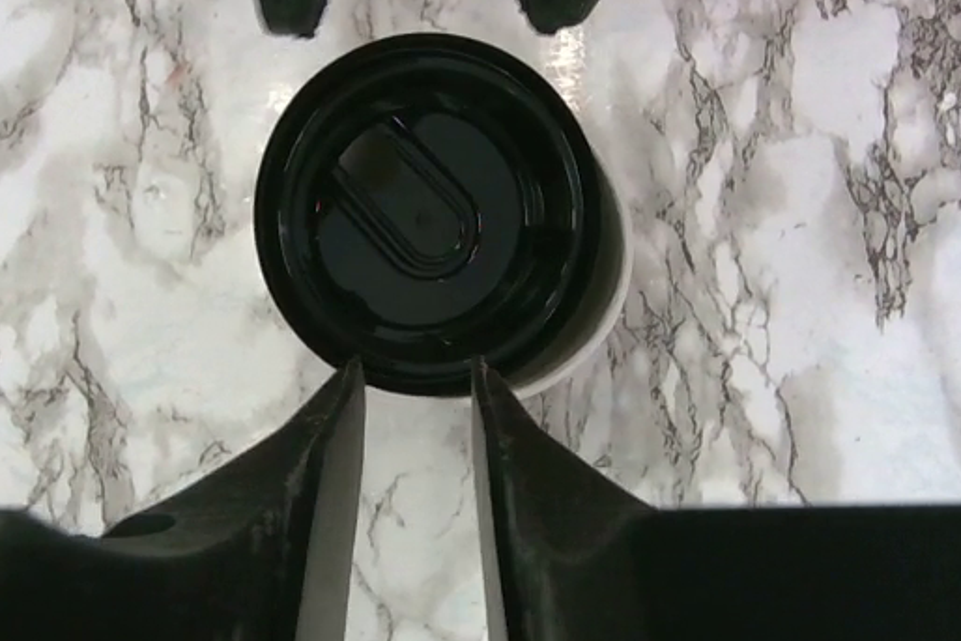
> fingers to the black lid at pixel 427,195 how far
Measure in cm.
about 6.7 centimeters
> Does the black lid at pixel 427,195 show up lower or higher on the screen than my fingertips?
higher
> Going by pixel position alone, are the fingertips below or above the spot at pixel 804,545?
above
